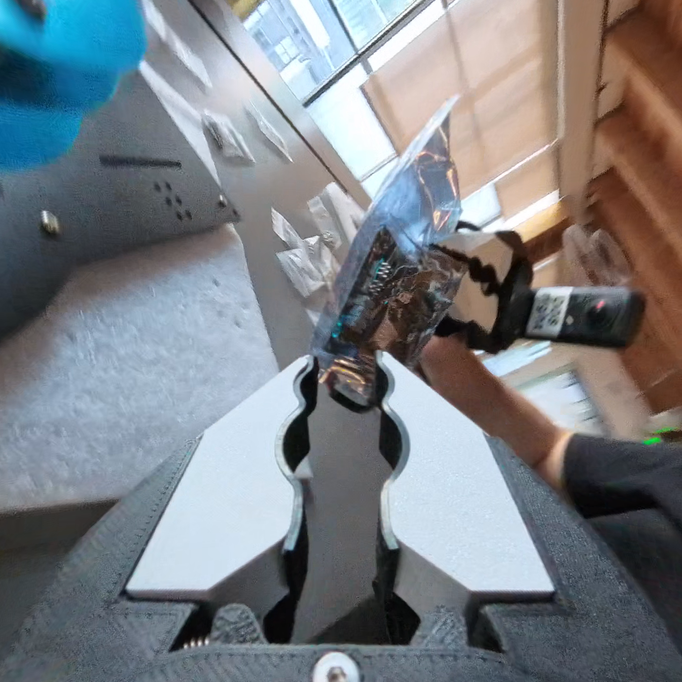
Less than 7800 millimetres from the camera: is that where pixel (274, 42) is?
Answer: yes
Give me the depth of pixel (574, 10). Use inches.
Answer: 153 inches
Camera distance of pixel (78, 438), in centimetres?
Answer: 12 centimetres
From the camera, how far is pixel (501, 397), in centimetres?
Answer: 43 centimetres
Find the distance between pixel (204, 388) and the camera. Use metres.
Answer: 0.18 metres
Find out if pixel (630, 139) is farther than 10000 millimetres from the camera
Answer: no
